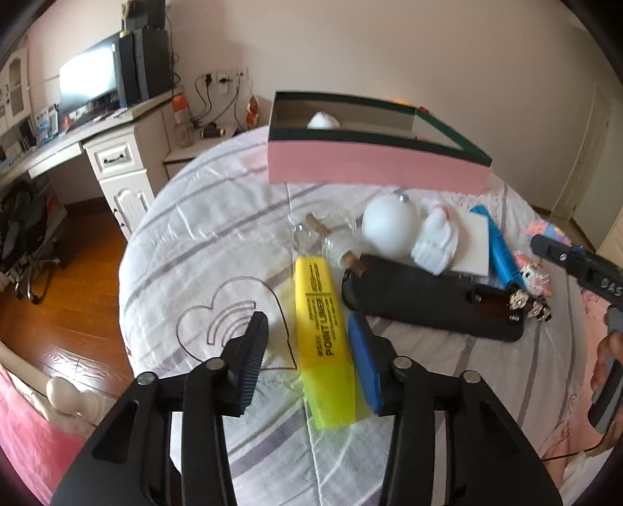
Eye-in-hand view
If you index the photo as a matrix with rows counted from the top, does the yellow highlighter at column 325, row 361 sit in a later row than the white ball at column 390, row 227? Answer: yes
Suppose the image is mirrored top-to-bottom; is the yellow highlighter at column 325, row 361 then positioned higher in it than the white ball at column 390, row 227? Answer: yes
